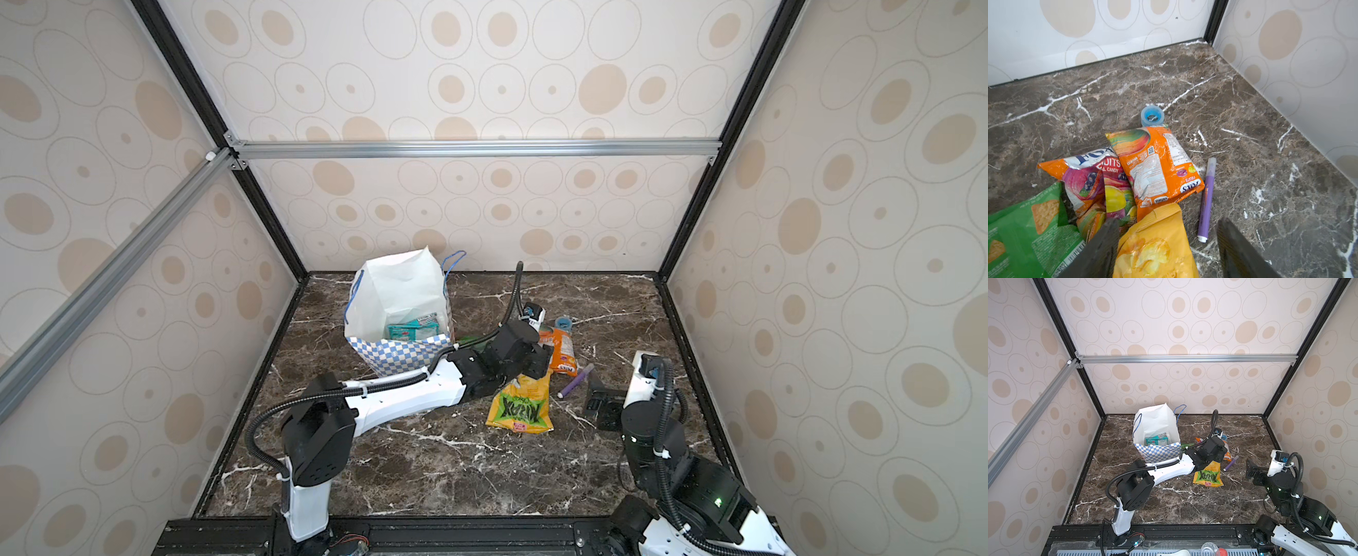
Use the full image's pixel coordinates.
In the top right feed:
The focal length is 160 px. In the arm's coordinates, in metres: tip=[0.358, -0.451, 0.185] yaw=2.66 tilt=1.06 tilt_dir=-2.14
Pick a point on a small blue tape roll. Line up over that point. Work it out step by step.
Small blue tape roll: at (1152, 116)
Where the gripper would land: (1150, 239)
Offset right in the image: about -0.005 m
Offset up in the image: about 0.210 m
Image right, in the arm's axes = (cos(yaw), sin(yaw)) = (cos(2.66), sin(2.66)) = (-0.886, 0.463)
Image up, in the arm's axes = (-sin(yaw), cos(yaw)) = (-0.463, -0.886)
Move = offset right * image right + offset up * image up = -0.005 * (-0.886, 0.463) + 0.210 * (-0.463, -0.886) = (-0.093, -0.188) m
New position = tip + move = (0.358, -0.451) + (-0.093, -0.188) = (0.265, -0.639) m
Length of the move = sqrt((-0.093)^2 + (-0.188)^2) = 0.210 m
Lined up before the move (within 0.02 m)? 0.210 >= 0.02, so no
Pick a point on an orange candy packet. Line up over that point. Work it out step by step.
Orange candy packet: at (1091, 178)
Where the gripper would land: (1150, 239)
Offset right in the image: about -0.084 m
Offset up in the image: about 0.066 m
Image right, in the arm's axes = (cos(yaw), sin(yaw)) = (cos(2.66), sin(2.66)) = (-0.886, 0.463)
Image up, in the arm's axes = (-sin(yaw), cos(yaw)) = (-0.463, -0.886)
Move = offset right * image right + offset up * image up = -0.084 * (-0.886, 0.463) + 0.066 * (-0.463, -0.886) = (0.044, -0.097) m
New position = tip + move = (0.358, -0.451) + (0.044, -0.097) = (0.402, -0.548) m
Length of the move = sqrt(0.044^2 + (-0.097)^2) = 0.107 m
Lined up before the move (within 0.02 m)? 0.107 >= 0.02, so no
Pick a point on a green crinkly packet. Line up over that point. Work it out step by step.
Green crinkly packet: at (1009, 236)
Where the gripper would land: (1150, 239)
Offset right in the image: about -0.162 m
Offset up in the image: about 0.002 m
Image right, in the arm's axes = (cos(yaw), sin(yaw)) = (cos(2.66), sin(2.66)) = (-0.886, 0.463)
Image up, in the arm's axes = (-sin(yaw), cos(yaw)) = (-0.463, -0.886)
Move = offset right * image right + offset up * image up = -0.162 * (-0.886, 0.463) + 0.002 * (-0.463, -0.886) = (0.143, -0.077) m
New position = tip + move = (0.358, -0.451) + (0.143, -0.077) = (0.501, -0.528) m
Length of the move = sqrt(0.143^2 + (-0.077)^2) = 0.162 m
Lined up before the move (within 0.02 m)? 0.162 >= 0.02, so no
